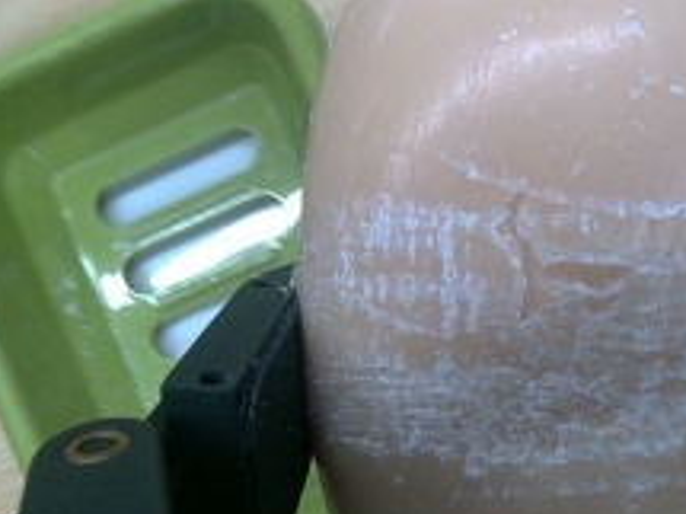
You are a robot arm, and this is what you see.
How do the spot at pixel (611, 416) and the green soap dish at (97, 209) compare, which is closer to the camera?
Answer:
the spot at pixel (611, 416)
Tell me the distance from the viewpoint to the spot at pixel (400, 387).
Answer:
73 mm
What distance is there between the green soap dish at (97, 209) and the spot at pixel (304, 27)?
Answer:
72 mm
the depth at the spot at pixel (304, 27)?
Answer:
146 mm
